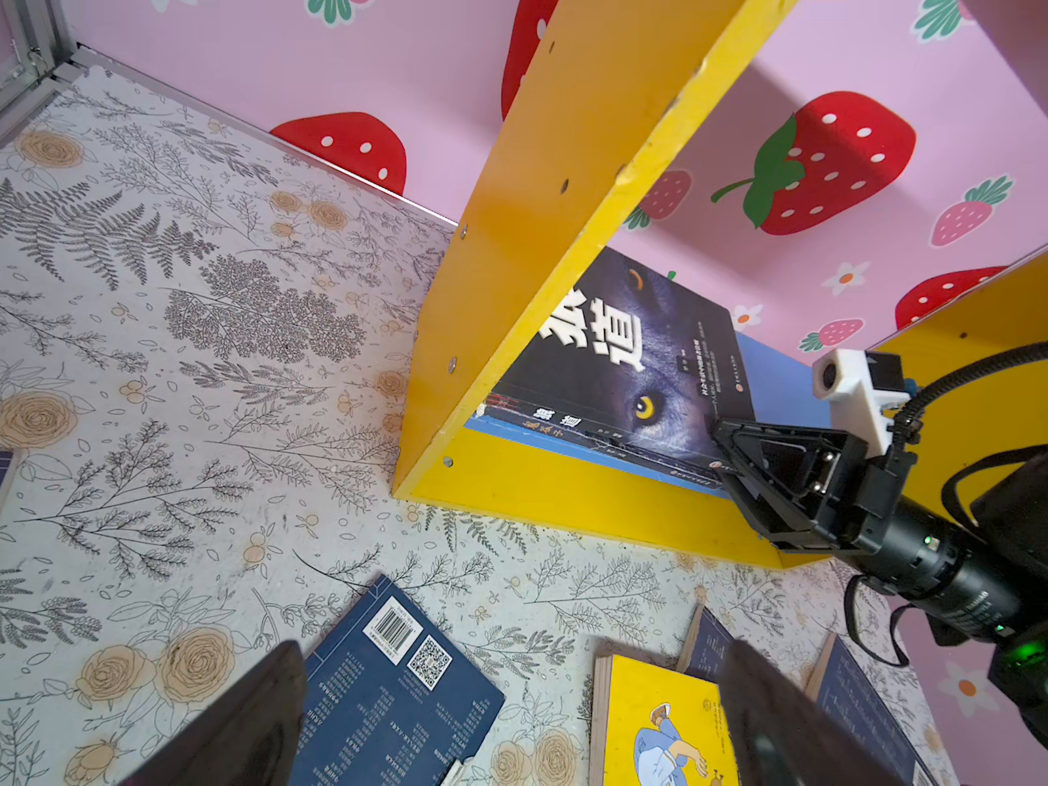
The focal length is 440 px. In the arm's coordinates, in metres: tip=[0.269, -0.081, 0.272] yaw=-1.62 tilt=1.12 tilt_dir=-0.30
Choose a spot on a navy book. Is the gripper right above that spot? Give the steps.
Navy book: pixel (400, 711)
Where the gripper would land: (329, 711)
Error right in the picture ≈ 0.046 m
Error up in the picture ≈ 0.000 m
Picture right, in the arm's axes = (cos(yaw), sin(yaw)) = (cos(-1.62), sin(-1.62)) = (-0.049, -0.999)
Picture up, in the arm's axes = (-sin(yaw), cos(yaw)) = (0.999, -0.049)
Move = error right * picture right + error up * picture up = 0.046 * (-0.049, -0.999) + 0.000 * (0.999, -0.049) = (-0.002, -0.046) m
New position = tip + move = (0.269, -0.081) + (-0.002, -0.046) = (0.267, -0.127) m
Distance to move = sqrt((-0.002)^2 + (-0.046)^2) = 0.046 m
Lined up (within 0.02 m)? 0.046 >= 0.02, so no
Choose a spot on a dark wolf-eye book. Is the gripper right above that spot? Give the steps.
Dark wolf-eye book: pixel (627, 372)
Where the gripper would land: (329, 711)
Error right in the picture ≈ 0.132 m
Error up in the picture ≈ 0.180 m
Picture right, in the arm's axes = (cos(yaw), sin(yaw)) = (cos(-1.62), sin(-1.62)) = (-0.049, -0.999)
Picture up, in the arm's axes = (-sin(yaw), cos(yaw)) = (0.999, -0.049)
Move = error right * picture right + error up * picture up = 0.132 * (-0.049, -0.999) + 0.180 * (0.999, -0.049) = (0.173, -0.141) m
New position = tip + move = (0.269, -0.081) + (0.173, -0.141) = (0.442, -0.222) m
Distance to move = sqrt(0.173^2 + (-0.141)^2) = 0.223 m
Lined up (within 0.02 m)? 0.223 >= 0.02, so no
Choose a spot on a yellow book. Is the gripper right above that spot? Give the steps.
Yellow book: pixel (658, 718)
Where the gripper would land: (329, 711)
Error right in the picture ≈ 0.265 m
Error up in the picture ≈ -0.005 m
Picture right, in the arm's axes = (cos(yaw), sin(yaw)) = (cos(-1.62), sin(-1.62)) = (-0.049, -0.999)
Picture up, in the arm's axes = (-sin(yaw), cos(yaw)) = (0.999, -0.049)
Move = error right * picture right + error up * picture up = 0.265 * (-0.049, -0.999) + (-0.005) * (0.999, -0.049) = (-0.018, -0.264) m
New position = tip + move = (0.269, -0.081) + (-0.018, -0.264) = (0.251, -0.345) m
Distance to move = sqrt((-0.018)^2 + (-0.264)^2) = 0.265 m
Lined up (within 0.02 m)? 0.265 >= 0.02, so no
